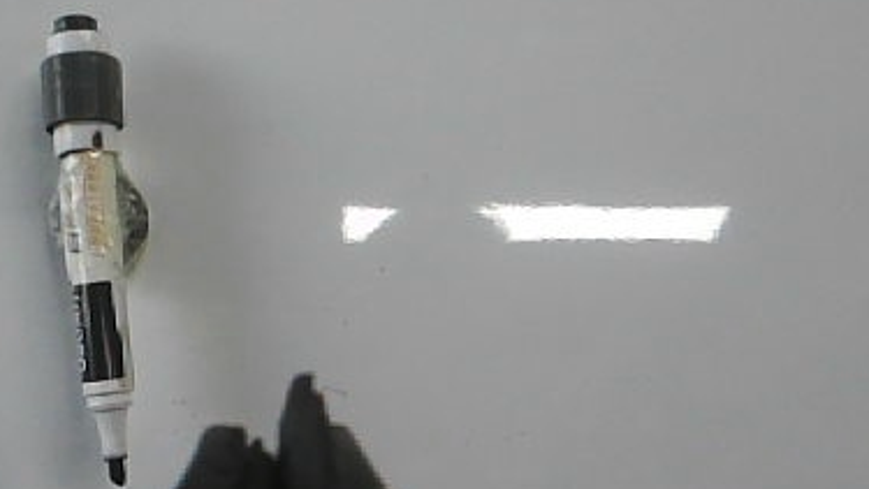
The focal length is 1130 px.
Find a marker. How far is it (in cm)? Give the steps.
Position in the image: (82, 112)
Edges: (78, 14), (95, 422)
Size in pixels = √((95 - 78)² + (422 - 14)²) = 408 px
Actual size ≈ 12.1 cm
Distance = focal length × actual size / size in pixels = 1130 × 12.1 / 408 = 33.5 cm
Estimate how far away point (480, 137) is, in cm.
36.3
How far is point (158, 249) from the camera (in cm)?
36.1
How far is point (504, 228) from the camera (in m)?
0.360
